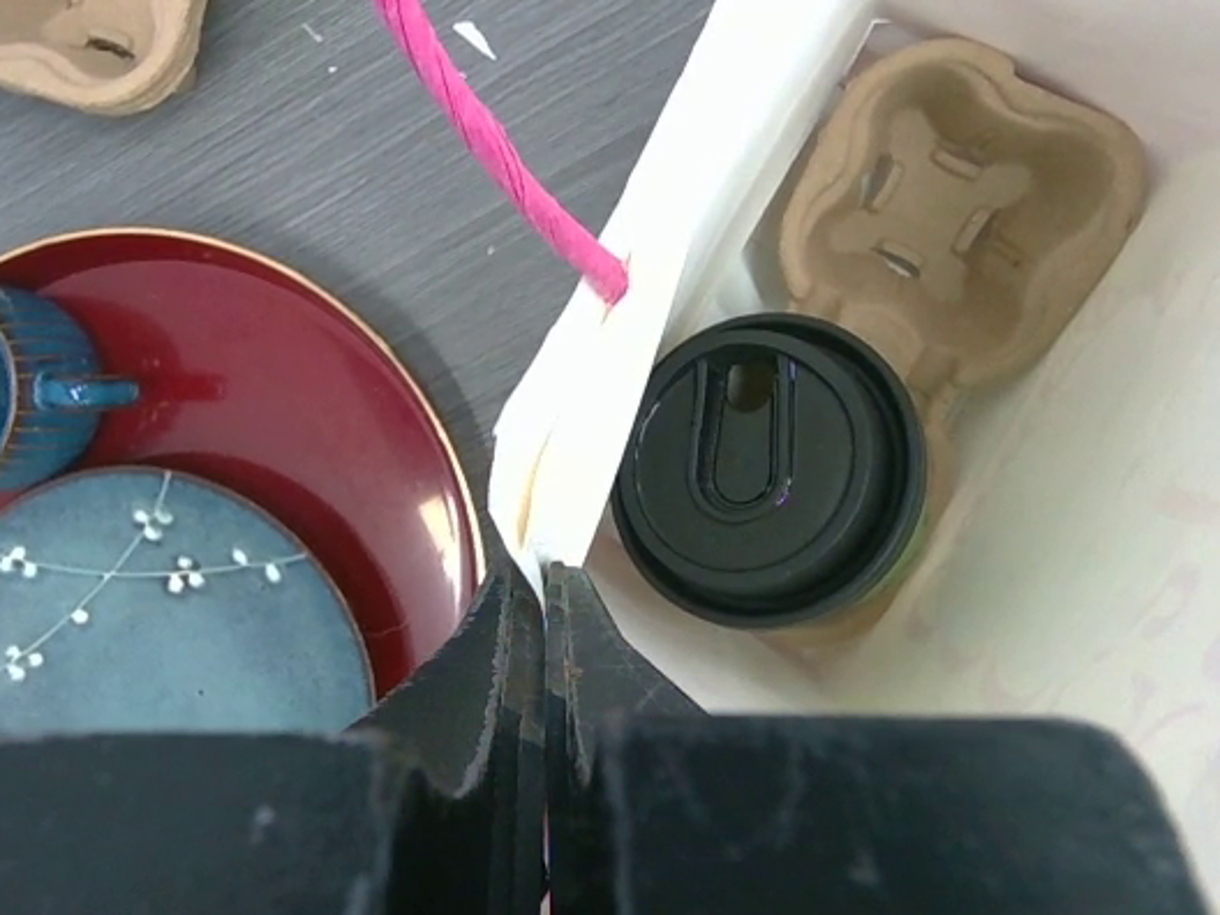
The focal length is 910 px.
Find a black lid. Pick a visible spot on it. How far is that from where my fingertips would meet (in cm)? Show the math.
Where the fingertips would meet: pixel (540, 571), depth ≈ 14.9 cm
Black lid: pixel (772, 467), depth ≈ 24.3 cm
Forward = object depth − fingertip depth = 24.3 − 14.9 = 9.4 cm
Right of the fingertips ≈ 6.0 cm
Down from the fingertips ≈ -1.6 cm
Total distance = √(forward² + right² + down²) = √(9.4² + 6.0² + (-1.6)²) = 11.3 cm
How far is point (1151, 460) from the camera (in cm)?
22.3
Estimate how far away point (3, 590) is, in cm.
39.9
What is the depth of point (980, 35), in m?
0.268
